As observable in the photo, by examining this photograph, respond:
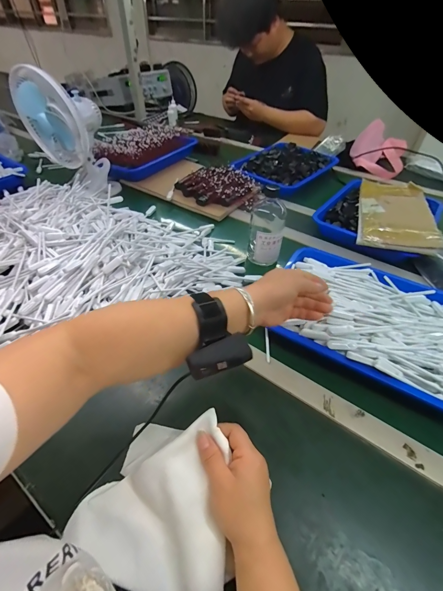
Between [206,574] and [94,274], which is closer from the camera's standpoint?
[206,574]

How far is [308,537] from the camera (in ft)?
1.005

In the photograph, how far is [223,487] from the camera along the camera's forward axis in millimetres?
281

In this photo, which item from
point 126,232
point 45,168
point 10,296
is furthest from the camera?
point 45,168

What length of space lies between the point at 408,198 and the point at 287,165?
392mm

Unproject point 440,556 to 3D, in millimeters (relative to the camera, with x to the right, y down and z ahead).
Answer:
(237, 282, 299)

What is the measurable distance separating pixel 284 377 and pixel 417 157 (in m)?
1.180

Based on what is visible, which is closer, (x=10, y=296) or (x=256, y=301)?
(x=256, y=301)

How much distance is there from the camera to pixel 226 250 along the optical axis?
2.207ft

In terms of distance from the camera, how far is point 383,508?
0.327 metres

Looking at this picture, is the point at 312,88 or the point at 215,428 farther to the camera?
the point at 312,88

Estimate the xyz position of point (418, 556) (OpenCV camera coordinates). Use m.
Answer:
(0.213, 0.282, 0.298)

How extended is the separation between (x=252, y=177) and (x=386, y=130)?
1665mm

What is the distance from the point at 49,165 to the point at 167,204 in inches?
21.94

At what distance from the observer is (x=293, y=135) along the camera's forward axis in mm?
1377

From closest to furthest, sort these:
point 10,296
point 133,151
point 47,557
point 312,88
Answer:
point 47,557 < point 10,296 < point 133,151 < point 312,88

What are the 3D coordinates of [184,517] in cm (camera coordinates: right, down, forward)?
(-3.8, 22.8, 28.3)

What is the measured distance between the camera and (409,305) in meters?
0.520

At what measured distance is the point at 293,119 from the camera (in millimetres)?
1345

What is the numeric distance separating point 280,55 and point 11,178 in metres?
1.349

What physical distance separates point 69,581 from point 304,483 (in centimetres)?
25.7

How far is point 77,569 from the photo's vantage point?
0.234 meters

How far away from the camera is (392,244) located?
1.999 ft
